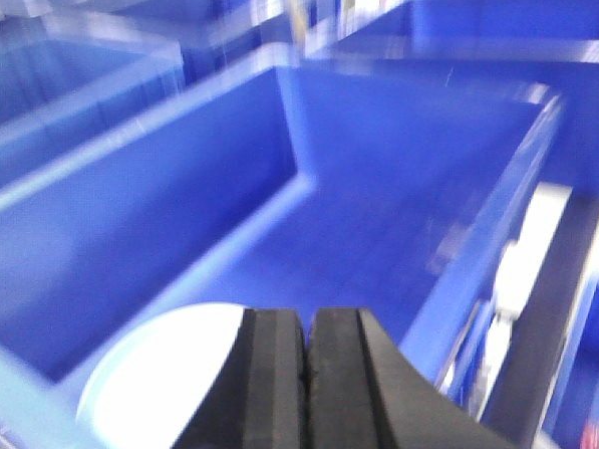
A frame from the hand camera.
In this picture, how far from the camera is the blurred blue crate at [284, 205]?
64.6 cm
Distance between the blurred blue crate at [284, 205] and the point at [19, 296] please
32.3 cm
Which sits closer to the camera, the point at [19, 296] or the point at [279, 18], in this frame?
The point at [19, 296]
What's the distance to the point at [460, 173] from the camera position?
54.4 cm
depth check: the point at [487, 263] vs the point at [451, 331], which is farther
The point at [487, 263]
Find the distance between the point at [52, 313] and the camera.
44.4 cm
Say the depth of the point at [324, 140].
63.6 cm
